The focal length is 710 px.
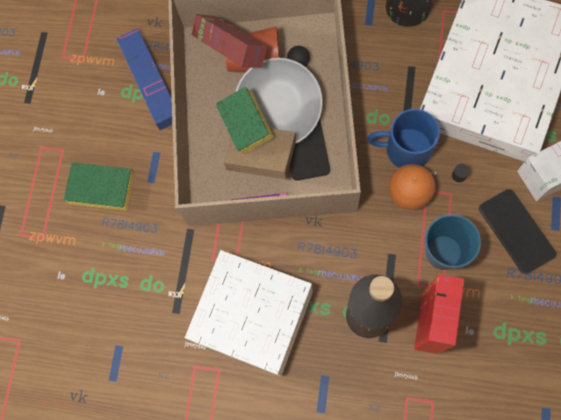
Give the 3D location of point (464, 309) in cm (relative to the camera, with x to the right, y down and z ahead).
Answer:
(31.0, 16.8, 119.4)

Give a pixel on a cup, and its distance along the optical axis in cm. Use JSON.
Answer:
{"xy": [451, 242], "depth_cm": 122.2}

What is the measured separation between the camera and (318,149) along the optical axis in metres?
1.275

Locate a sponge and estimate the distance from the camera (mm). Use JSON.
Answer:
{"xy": [244, 120], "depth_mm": 1185}

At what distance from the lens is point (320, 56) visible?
1332mm

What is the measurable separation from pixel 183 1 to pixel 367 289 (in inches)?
25.35

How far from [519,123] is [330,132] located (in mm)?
324

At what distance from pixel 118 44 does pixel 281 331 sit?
2.064 ft

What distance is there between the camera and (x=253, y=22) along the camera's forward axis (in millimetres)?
1360

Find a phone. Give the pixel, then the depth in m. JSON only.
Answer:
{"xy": [517, 231], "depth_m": 1.216}

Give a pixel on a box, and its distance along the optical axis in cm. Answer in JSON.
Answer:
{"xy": [229, 41], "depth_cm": 119.1}

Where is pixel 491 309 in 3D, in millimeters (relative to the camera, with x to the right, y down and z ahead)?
(353, 166, 1192)

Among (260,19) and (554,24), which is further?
(260,19)

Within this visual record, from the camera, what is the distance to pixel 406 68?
4.323 feet

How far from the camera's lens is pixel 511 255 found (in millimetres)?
1207

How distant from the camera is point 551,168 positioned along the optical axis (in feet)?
3.851

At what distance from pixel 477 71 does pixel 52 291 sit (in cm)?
84.3

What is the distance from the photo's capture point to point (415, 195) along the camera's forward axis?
1.184 m

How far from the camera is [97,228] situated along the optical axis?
1273 mm

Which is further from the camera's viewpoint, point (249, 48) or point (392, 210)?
point (392, 210)

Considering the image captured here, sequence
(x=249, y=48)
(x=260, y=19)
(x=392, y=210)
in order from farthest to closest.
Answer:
(x=260, y=19), (x=392, y=210), (x=249, y=48)
